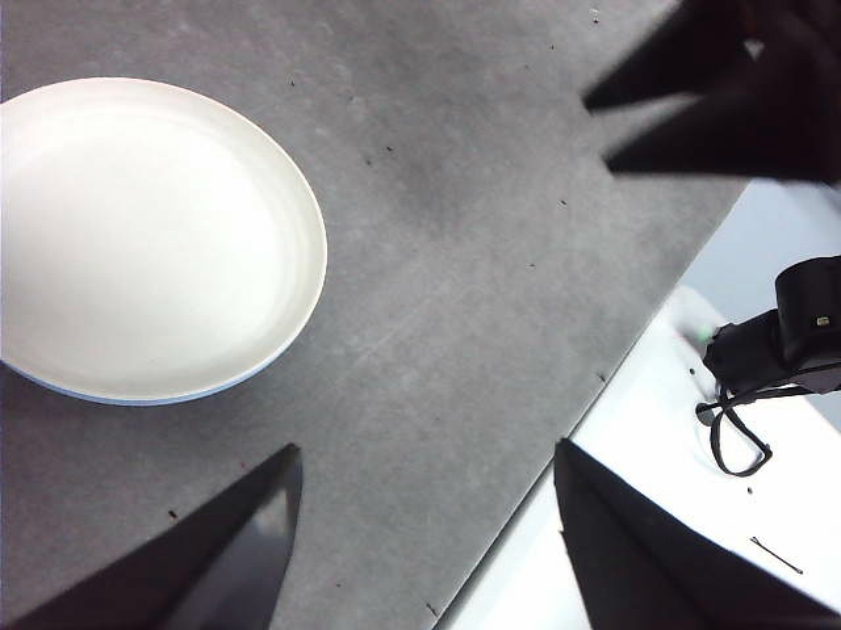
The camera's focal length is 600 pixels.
You're trying to reach the white plate at (164, 243). Move left or right?
[A] right [B] left
-> B
What's the along-axis gap between the gripper tips and the white plate at (164, 243)?
[A] 5.5 centimeters [B] 2.8 centimeters [C] 10.9 centimeters [D] 21.6 centimeters
-> D
